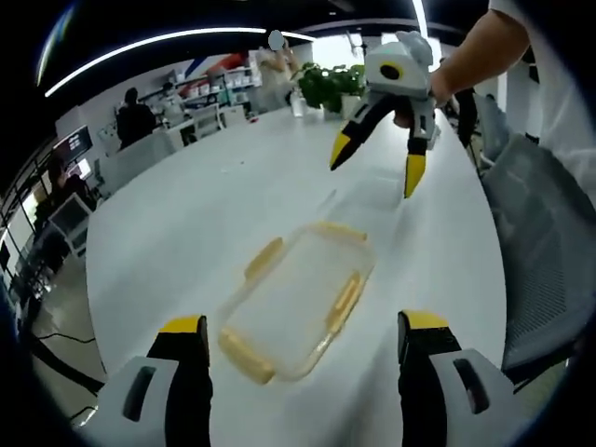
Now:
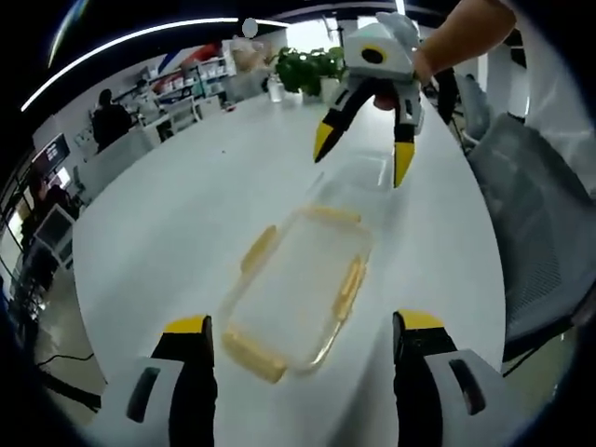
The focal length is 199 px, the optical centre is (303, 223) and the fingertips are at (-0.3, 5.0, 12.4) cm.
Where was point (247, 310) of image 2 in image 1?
[247, 314]
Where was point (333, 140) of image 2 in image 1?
[351, 150]
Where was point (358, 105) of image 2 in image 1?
[377, 120]
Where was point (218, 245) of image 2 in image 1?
[226, 251]
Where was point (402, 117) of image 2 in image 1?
[416, 132]
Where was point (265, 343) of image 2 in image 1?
[259, 347]
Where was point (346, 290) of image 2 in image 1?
[341, 304]
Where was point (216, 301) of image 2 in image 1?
[217, 302]
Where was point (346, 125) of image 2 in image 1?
[364, 138]
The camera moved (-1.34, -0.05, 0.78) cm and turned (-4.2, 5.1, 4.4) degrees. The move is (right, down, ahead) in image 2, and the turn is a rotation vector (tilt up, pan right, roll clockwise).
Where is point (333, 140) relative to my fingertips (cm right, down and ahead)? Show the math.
Same point in image 1: (351, 150)
Lens distortion: small
With the camera's turn undone = (351, 150) rotated by (4.2, -5.1, -4.4) degrees = (327, 131)
Parallax in y = 131 - 140 = -9 px, too small to triangulate
Depth ~ 21.9 cm
Right of the camera ~ 3.6 cm
Down from the camera ~ -9.9 cm
From the fingertips = (right, down, depth) - fingertips = (3.6, -9.9, 21.9) - (-0.3, 5.0, 12.4) = (3.9, -14.9, 9.5) cm
Between the fingers? no
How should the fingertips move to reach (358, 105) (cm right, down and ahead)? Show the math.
Same point in image 1: (377, 120)
Lens distortion: too large to triangulate
Depth ~ 21.1 cm
Right of the camera ~ 7.0 cm
Down from the camera ~ -14.9 cm
From the fingertips = (right, down, depth) - fingertips = (7.0, -14.9, 21.1) - (-0.3, 5.0, 12.4) = (7.3, -19.9, 8.7) cm
Between the fingers? no
